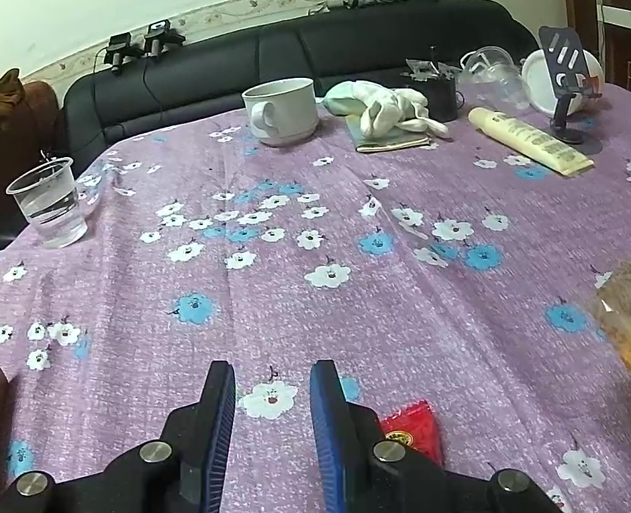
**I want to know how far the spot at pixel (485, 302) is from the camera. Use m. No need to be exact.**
0.22

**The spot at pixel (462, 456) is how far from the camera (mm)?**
149

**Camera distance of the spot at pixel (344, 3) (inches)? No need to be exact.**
55

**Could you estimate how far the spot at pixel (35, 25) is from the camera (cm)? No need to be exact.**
133

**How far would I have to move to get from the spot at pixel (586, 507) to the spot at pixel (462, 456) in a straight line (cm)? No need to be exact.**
6

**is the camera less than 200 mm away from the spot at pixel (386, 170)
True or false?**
false

